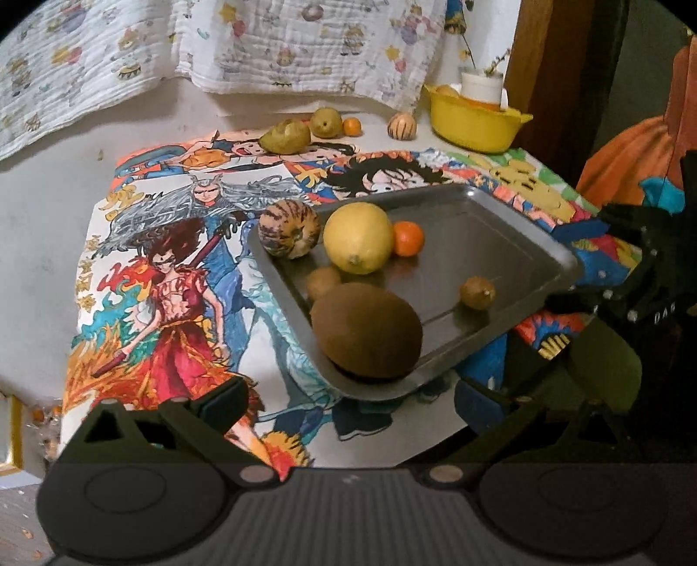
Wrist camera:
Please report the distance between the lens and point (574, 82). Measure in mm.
It's roughly 512 mm from the lens.

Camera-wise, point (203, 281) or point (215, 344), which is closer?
Looks like point (215, 344).

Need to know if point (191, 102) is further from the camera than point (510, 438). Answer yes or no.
Yes

